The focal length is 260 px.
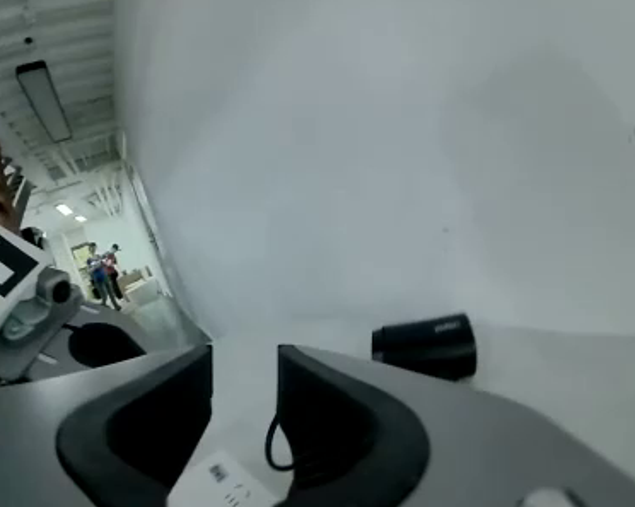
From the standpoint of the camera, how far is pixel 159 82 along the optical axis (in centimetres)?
80.4

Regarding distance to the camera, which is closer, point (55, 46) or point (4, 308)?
point (4, 308)

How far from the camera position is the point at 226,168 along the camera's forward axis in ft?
2.345

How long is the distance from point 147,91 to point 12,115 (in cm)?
187.0

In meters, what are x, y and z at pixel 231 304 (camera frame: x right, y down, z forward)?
(-0.423, 0.268, 1.255)

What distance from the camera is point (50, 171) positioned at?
2.309 meters

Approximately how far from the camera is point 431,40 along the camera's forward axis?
250 millimetres

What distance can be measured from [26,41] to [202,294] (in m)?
2.194

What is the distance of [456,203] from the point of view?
33.7cm

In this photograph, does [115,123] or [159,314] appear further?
[159,314]

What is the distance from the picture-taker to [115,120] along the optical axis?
1.998 metres

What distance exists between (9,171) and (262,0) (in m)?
3.320

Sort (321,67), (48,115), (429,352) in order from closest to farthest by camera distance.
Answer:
1. (429,352)
2. (321,67)
3. (48,115)

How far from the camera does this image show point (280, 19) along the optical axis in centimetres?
34.7

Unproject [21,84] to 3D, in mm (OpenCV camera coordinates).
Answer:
(-1688, -999, 666)

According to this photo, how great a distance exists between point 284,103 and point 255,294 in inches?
27.37

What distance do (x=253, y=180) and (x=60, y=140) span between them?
2.545 m

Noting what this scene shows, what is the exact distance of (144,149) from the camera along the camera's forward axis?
4.746ft

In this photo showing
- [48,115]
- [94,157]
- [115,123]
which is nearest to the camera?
[48,115]

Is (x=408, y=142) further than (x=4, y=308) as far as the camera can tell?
Yes

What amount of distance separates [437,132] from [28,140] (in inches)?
142.73

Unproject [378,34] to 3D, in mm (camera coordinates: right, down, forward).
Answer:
(99, -279, 281)

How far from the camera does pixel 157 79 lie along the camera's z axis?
2.630 ft
